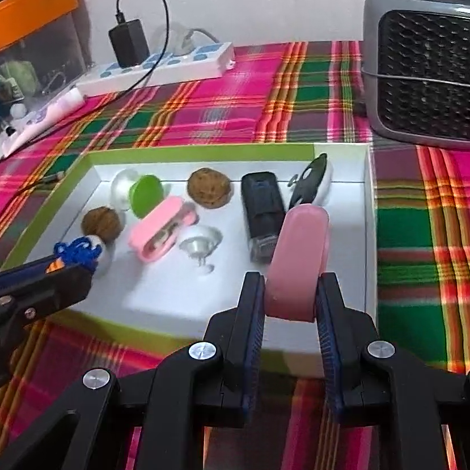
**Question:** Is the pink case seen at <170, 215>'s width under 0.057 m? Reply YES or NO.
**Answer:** YES

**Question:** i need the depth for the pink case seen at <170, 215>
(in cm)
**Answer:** ~21.5 cm

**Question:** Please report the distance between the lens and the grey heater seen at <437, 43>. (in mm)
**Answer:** ~211 mm

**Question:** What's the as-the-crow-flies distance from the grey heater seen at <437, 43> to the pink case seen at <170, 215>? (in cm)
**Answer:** ~21.5 cm

